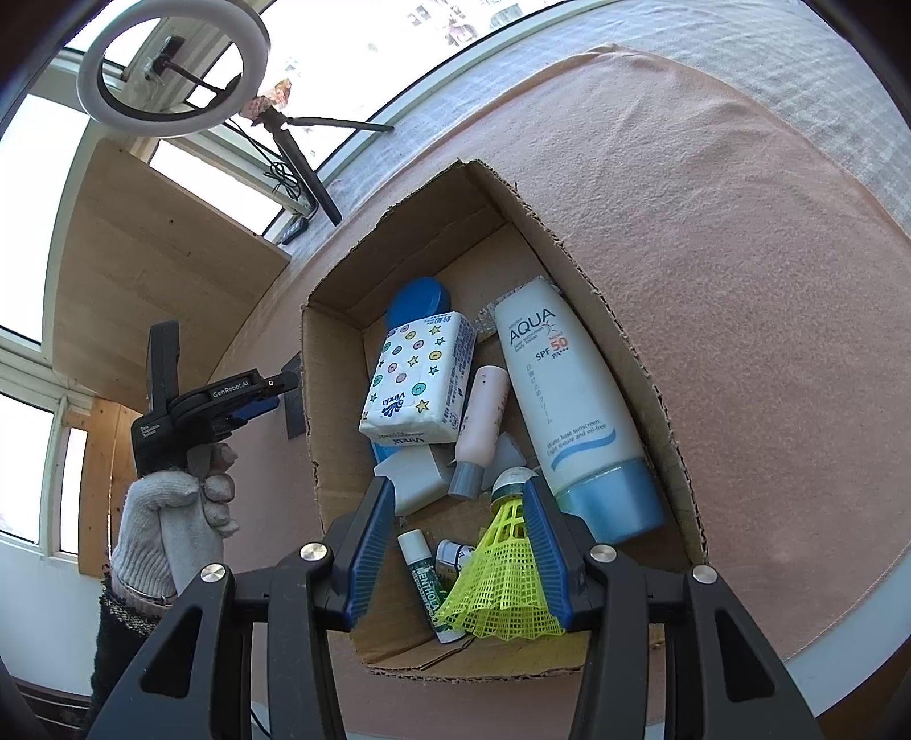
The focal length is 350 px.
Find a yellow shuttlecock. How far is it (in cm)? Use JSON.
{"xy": [498, 594], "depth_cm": 10.1}
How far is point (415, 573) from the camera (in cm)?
18.3
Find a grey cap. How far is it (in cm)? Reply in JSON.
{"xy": [466, 479], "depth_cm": 16.6}
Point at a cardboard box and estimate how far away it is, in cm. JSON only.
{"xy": [466, 229], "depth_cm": 23.4}
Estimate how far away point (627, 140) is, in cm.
19.6
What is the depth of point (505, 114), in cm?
28.1
